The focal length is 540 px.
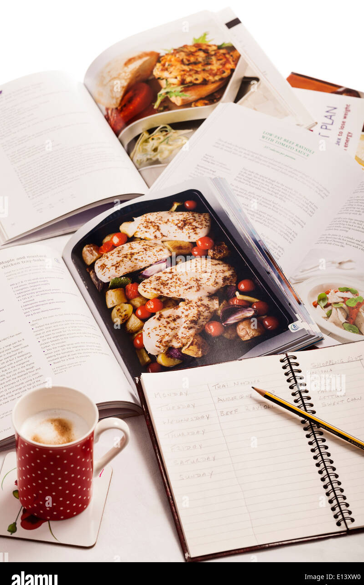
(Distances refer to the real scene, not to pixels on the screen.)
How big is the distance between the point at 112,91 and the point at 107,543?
849 mm

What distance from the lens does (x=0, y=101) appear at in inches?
41.6

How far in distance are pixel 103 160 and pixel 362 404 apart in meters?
0.61

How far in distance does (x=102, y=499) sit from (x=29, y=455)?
125 millimetres

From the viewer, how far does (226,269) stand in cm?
79

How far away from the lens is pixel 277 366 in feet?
2.21

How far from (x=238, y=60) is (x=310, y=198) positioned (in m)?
0.39

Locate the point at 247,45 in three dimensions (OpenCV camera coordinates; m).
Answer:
(0.14, -0.53, 1.14)

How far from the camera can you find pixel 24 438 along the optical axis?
50 centimetres

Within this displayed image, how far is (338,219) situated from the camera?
0.89 meters

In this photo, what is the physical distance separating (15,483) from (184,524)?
0.19 meters

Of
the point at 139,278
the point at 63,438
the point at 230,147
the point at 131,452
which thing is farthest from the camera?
the point at 230,147

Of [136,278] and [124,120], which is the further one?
[124,120]

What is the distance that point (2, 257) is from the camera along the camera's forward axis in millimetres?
774

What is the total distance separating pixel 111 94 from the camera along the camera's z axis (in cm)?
109

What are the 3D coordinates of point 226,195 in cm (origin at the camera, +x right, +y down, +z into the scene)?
(7, -16, 86)

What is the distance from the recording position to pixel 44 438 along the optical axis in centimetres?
54

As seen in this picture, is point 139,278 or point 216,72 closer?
point 139,278

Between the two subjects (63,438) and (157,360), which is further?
(157,360)

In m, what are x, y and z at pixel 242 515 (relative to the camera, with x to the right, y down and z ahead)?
(0.06, 0.23, 0.57)

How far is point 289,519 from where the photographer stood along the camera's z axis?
0.57 metres

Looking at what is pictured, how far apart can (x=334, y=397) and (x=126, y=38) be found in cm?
88

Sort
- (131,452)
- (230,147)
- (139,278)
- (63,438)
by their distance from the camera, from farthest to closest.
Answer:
(230,147) → (139,278) → (131,452) → (63,438)
